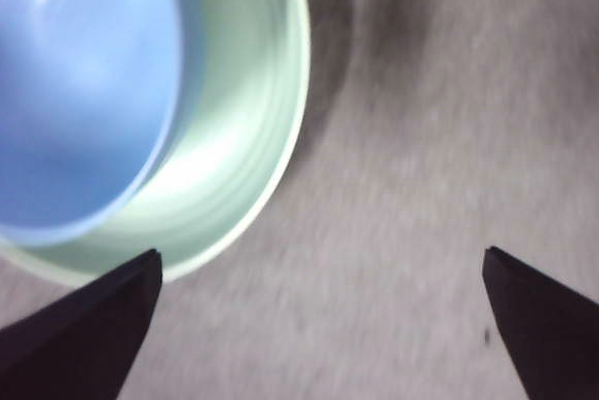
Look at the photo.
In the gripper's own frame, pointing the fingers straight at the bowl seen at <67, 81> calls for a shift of 118 millimeters to the left and 25 millimeters up.
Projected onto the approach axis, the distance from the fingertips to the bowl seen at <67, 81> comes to 108 millimeters.
